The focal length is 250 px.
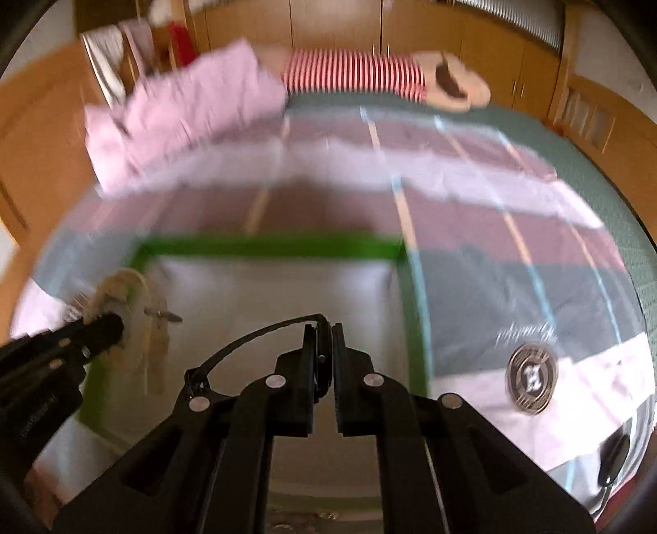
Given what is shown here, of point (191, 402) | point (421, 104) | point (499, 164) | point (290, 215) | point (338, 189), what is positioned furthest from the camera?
point (421, 104)

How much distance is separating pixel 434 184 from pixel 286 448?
0.410m

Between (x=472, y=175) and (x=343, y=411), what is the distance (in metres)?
0.483

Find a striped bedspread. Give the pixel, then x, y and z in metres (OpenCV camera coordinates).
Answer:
[492,205], at (0.282, -0.104, 0.347)

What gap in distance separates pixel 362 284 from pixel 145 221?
0.366 meters

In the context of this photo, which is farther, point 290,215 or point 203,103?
point 203,103

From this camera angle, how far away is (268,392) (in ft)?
0.230

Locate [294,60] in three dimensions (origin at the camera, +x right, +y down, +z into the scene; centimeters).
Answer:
(-10.7, -73.4, 67.4)

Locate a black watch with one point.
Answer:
(255, 335)

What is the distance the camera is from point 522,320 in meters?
0.218

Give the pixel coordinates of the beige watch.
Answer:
[136, 311]

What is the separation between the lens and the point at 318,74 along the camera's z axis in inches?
27.81

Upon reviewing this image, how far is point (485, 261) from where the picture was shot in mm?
271

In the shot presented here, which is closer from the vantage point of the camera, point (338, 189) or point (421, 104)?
point (338, 189)

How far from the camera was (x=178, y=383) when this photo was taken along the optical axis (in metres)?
0.199

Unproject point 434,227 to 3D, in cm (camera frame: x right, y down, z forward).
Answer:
(14.5, -5.3, 31.1)

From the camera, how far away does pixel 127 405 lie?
0.175 metres

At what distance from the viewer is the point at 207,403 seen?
62 mm

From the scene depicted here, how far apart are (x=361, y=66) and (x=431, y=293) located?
2.830 feet

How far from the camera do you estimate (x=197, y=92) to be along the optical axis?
0.444m
